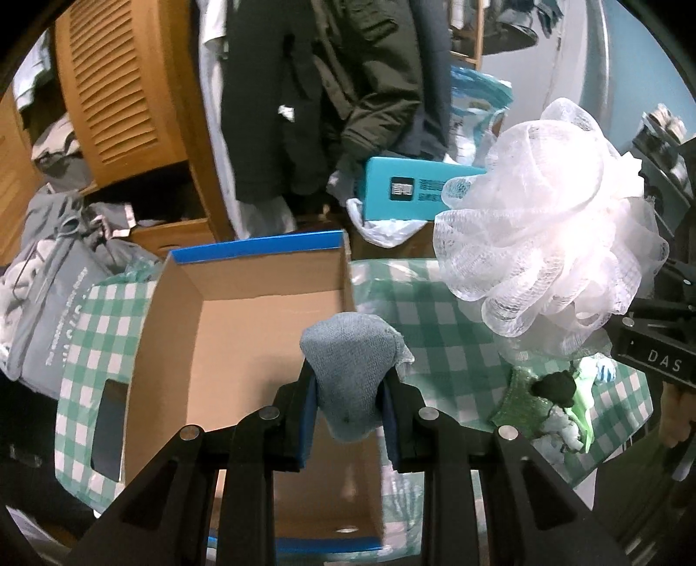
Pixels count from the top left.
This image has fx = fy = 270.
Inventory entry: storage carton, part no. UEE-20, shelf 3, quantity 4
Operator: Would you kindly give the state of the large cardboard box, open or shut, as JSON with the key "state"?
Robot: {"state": "open"}
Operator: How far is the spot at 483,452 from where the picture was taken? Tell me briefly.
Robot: Somewhere near 61 millimetres.
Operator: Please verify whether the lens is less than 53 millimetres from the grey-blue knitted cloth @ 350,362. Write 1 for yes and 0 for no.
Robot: 0
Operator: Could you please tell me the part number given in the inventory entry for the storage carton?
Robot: UEE-20
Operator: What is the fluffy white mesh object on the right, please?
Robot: A bath pouf
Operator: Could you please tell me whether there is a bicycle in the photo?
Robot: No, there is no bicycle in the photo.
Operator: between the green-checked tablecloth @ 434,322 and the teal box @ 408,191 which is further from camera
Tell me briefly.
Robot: The teal box is more distant.
